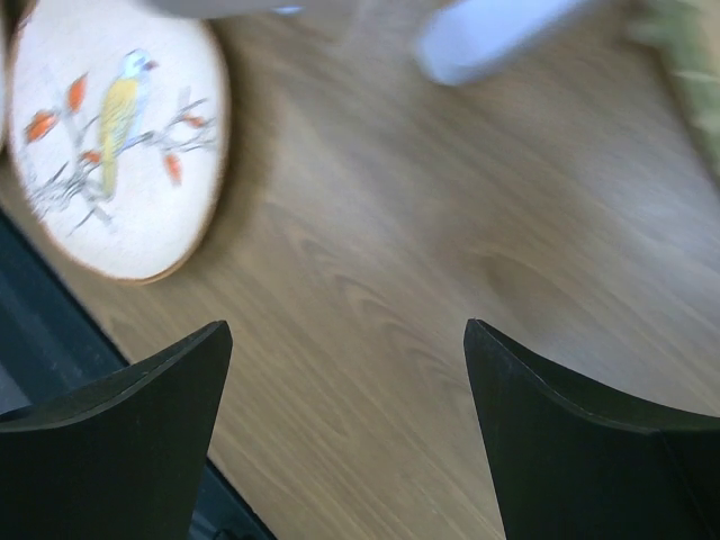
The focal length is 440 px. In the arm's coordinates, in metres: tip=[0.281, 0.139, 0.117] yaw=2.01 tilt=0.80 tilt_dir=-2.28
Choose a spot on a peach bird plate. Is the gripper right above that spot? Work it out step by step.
Peach bird plate: pixel (118, 137)
Spot straight below the gripper: (426, 279)
Gap right in the picture ≈ -0.212 m
Gap up in the picture ≈ 0.088 m
Picture right, in the arm's axes = (cos(yaw), sin(yaw)) = (cos(2.01), sin(2.01)) = (-0.425, 0.905)
Picture up, in the arm's axes = (-sin(yaw), cos(yaw)) = (-0.905, -0.425)
Move = gap right × picture right + gap up × picture up = -0.212 × (-0.425, 0.905) + 0.088 × (-0.905, -0.425) = (0.010, -0.229) m
Goal = tip + move = (0.281, 0.139) + (0.010, -0.229) = (0.291, -0.090) m
Length of the move = √(0.010² + (-0.229)²) = 0.229 m
Lined up (within 0.02 m)? 0.229 ≥ 0.02, so no
